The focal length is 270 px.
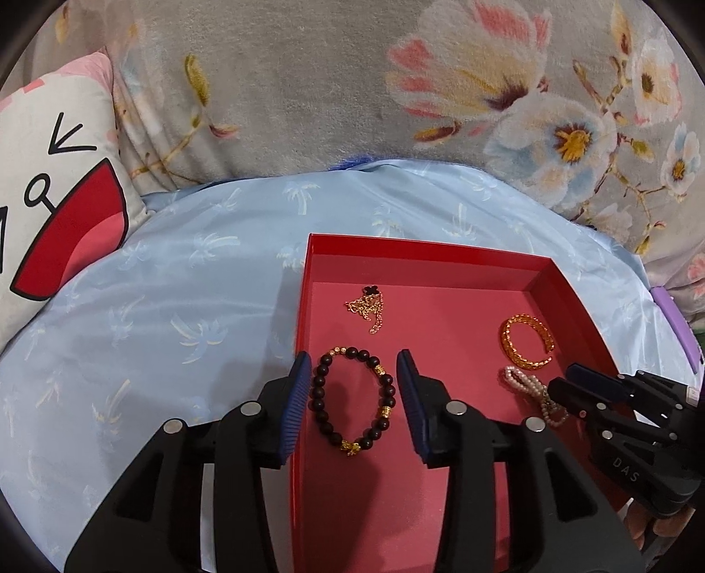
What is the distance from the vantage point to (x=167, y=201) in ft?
0.930

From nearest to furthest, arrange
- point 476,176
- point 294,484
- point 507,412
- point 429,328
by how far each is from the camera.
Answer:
point 294,484 < point 507,412 < point 429,328 < point 476,176

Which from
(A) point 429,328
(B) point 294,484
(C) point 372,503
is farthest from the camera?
(A) point 429,328

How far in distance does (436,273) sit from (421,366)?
8.4 cm

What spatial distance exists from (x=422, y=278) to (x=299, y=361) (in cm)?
15.2

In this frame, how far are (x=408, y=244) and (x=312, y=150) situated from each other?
18.8cm

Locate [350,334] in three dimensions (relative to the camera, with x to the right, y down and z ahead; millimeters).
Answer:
(-1, 35, 195)

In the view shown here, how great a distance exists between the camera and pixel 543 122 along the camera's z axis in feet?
0.739

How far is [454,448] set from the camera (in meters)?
0.063

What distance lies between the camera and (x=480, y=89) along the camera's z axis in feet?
0.701

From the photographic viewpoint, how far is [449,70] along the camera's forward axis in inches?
8.00

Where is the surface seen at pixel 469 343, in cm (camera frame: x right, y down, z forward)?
(9.3, 4.6, 20.0)

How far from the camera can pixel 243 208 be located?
0.268 m

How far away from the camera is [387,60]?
0.204 metres

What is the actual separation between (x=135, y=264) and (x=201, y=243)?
7.3cm

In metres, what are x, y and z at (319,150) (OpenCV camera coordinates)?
(-0.041, -0.166, 0.302)

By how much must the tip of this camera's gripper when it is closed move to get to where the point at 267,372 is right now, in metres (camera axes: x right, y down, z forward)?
(-0.056, 0.022, 0.037)

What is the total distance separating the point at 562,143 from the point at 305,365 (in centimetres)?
38.7

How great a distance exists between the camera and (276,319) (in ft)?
0.648

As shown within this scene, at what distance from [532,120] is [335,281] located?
0.303 m

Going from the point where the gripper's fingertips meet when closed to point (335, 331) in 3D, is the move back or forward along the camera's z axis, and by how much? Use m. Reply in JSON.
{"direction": "forward", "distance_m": 0.065}

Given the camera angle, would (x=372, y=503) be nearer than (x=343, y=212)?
Yes

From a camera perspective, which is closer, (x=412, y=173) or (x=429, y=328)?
(x=429, y=328)

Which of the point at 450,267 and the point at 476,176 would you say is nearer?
the point at 450,267

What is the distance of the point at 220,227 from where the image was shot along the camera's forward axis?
238 mm

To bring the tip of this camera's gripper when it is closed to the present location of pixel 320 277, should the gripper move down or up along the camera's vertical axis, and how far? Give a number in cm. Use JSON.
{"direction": "up", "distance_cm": 4.2}

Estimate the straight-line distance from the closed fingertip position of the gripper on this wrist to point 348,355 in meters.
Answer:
0.051
